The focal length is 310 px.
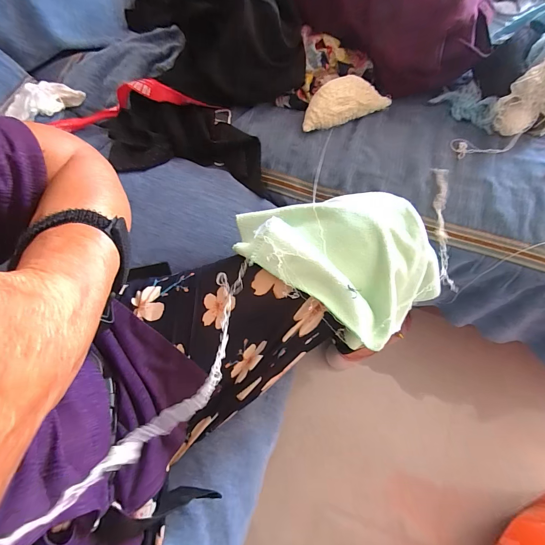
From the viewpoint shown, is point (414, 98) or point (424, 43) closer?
point (424, 43)

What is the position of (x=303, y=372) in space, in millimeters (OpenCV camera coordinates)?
(104, 337, 1039)

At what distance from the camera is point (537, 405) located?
79.8 cm

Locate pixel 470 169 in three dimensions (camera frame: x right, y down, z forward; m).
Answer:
(0.290, -0.151, 0.453)

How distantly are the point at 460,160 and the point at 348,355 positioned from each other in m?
0.411

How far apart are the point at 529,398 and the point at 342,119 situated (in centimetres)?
86.6

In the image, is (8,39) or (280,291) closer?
(280,291)

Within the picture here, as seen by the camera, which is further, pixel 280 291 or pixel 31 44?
pixel 31 44

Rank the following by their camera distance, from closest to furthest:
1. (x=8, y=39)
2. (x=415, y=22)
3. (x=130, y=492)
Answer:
(x=130, y=492) → (x=415, y=22) → (x=8, y=39)

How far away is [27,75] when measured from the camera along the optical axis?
18.18 inches

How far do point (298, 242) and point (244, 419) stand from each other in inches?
9.79

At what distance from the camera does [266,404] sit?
1.399ft

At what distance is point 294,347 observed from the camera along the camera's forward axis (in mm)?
332

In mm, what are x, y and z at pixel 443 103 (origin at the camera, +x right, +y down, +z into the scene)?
(277, -274, 502)

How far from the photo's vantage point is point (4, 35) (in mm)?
461

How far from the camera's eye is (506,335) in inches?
20.01

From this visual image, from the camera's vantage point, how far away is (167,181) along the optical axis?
43.3 centimetres

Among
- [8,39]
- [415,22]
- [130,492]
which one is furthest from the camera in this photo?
[8,39]

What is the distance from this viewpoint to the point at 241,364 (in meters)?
0.325

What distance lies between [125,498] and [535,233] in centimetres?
55.8

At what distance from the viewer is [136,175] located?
1.412 feet

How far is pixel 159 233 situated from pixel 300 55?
0.331 metres

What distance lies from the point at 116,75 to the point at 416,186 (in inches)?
19.57
